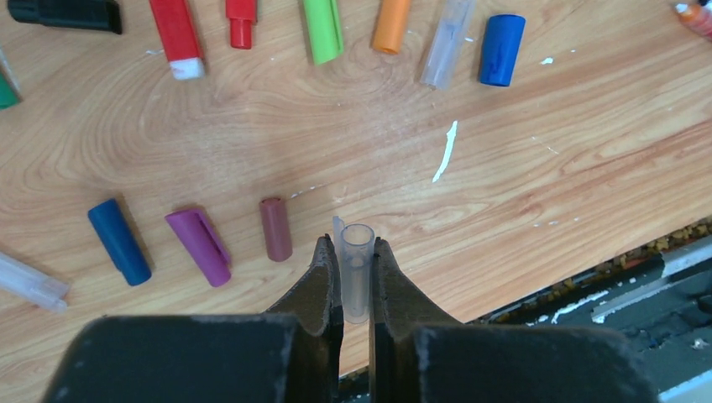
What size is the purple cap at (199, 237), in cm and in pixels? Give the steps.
True span ≈ 4.1 cm
Opposite edges: (181, 210), (228, 279)
Apparent span = √((228 - 181)² + (279 - 210)²) = 83 px
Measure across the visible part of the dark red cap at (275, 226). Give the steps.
True span ≈ 3.3 cm
Opposite edges: (271, 198), (281, 260)
Apparent span = √((281 - 271)² + (260 - 198)²) = 63 px
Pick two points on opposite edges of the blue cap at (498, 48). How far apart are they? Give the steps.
True span ≈ 1.6 cm
Opposite edges: (483, 45), (516, 53)
Apparent span = √((516 - 483)² + (53 - 45)²) = 34 px
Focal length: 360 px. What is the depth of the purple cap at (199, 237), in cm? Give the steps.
Depth = focal length · true span / apparent span = 360 · 4.1 / 83 = 17.8 cm
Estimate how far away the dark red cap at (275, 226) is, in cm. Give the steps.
Depth = focal length · true span / apparent span = 360 · 3.3 / 63 = 18.9 cm
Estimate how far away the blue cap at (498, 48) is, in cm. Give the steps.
Depth = focal length · true span / apparent span = 360 · 1.6 / 34 = 16.9 cm
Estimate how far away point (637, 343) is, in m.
0.265
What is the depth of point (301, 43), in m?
0.163
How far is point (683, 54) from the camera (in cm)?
20.5
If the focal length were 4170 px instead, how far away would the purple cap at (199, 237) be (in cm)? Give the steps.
Depth = focal length · true span / apparent span = 4170 · 4.1 / 83 = 206.0 cm
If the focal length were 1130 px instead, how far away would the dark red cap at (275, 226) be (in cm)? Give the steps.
Depth = focal length · true span / apparent span = 1130 · 3.3 / 63 = 59.2 cm
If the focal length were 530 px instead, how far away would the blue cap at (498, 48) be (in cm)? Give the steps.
Depth = focal length · true span / apparent span = 530 · 1.6 / 34 = 24.9 cm
